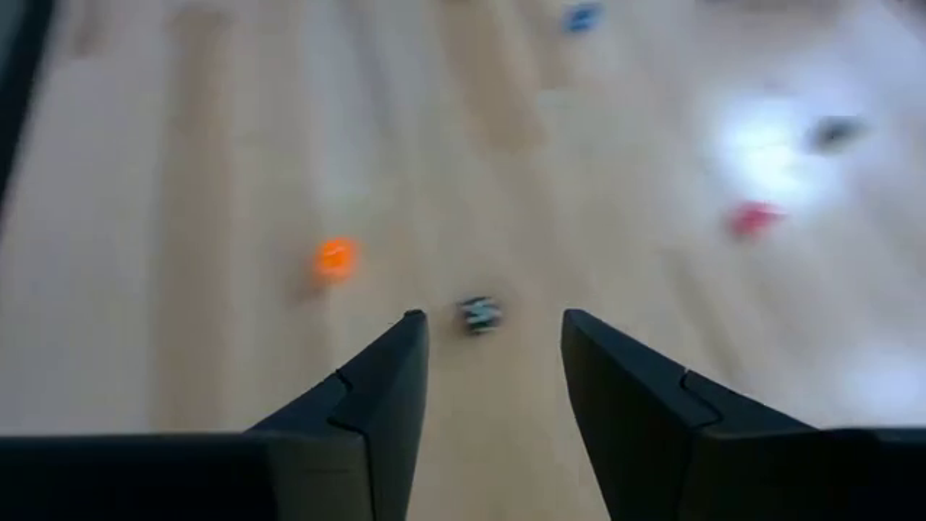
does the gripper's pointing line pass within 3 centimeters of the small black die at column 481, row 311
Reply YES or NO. NO.
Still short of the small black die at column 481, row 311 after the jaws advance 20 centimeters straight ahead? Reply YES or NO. NO.
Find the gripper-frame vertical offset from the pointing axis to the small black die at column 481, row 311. Down 4.3 centimeters.
